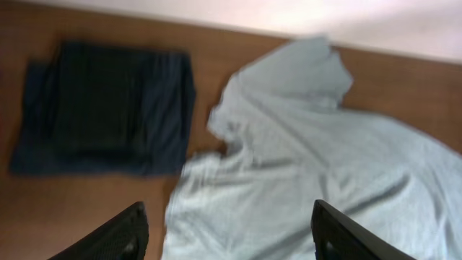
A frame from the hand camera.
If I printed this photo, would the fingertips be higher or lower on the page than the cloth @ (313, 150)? Lower.
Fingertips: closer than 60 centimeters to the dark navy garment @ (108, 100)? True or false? True.
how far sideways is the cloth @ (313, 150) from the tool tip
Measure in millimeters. 171 to the right
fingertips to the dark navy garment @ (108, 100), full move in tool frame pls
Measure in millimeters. 215 to the left / 59 down / 317 forward
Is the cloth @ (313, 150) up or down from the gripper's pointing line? down
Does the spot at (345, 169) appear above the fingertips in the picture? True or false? True.
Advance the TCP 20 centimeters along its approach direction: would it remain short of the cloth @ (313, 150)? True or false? True.
